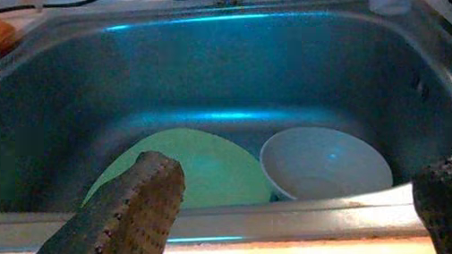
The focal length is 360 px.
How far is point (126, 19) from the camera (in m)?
0.511
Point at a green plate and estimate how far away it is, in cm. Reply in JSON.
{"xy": [224, 176], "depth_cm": 46.6}
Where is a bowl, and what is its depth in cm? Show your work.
Location: (307, 163)
Edge pixels: (261, 166), (383, 158)
Apparent size = √((383 − 261)² + (166 − 158)²) = 122 px
True size ≈ 15.9 cm
Distance from the camera = focal length × true size ÷ apparent size = 360 × 15.9 ÷ 122 = 46.9 cm
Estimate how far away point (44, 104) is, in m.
0.444
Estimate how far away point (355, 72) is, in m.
0.500
